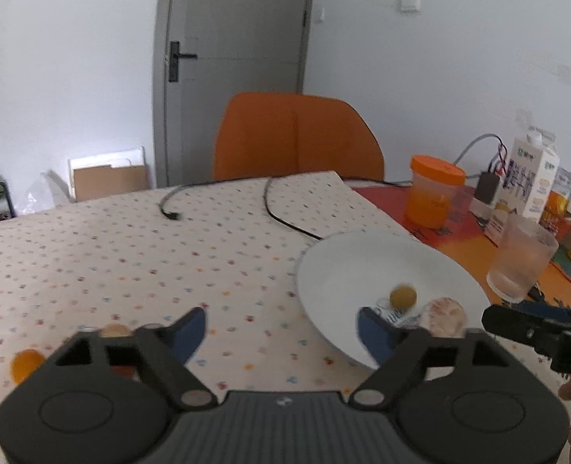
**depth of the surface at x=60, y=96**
The surface at x=60, y=96 sits about 110.4 cm away.

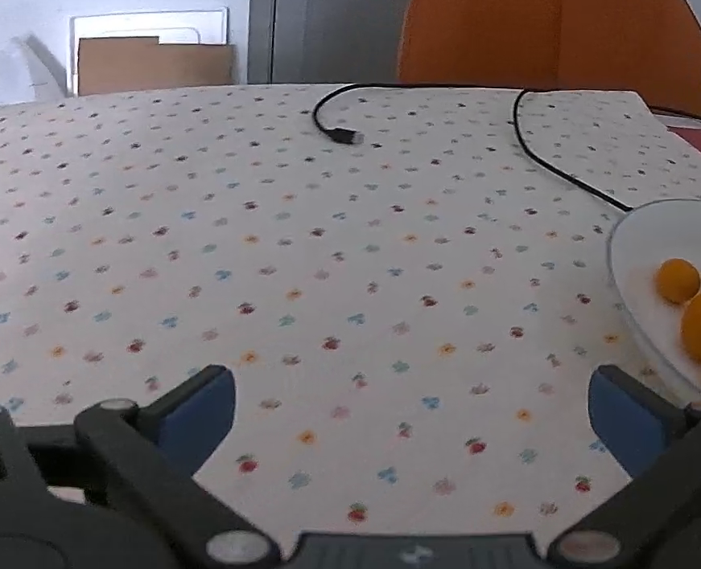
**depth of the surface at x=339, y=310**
The surface at x=339, y=310 sits about 28.6 cm away.

